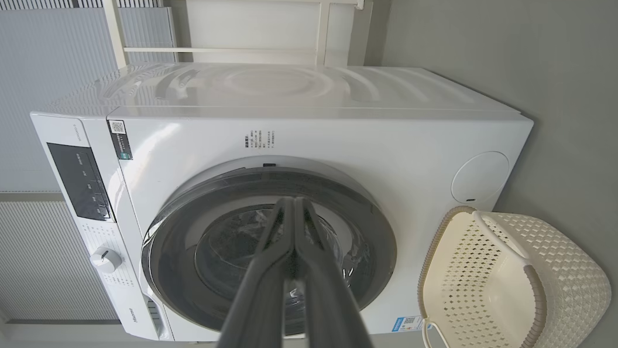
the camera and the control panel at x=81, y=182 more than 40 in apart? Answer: Nope
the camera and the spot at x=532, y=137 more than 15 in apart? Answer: Yep
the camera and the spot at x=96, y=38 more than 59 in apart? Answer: Nope
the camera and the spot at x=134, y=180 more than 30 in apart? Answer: Nope
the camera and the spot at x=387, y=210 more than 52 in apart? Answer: Nope
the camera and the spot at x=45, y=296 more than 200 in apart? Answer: Nope
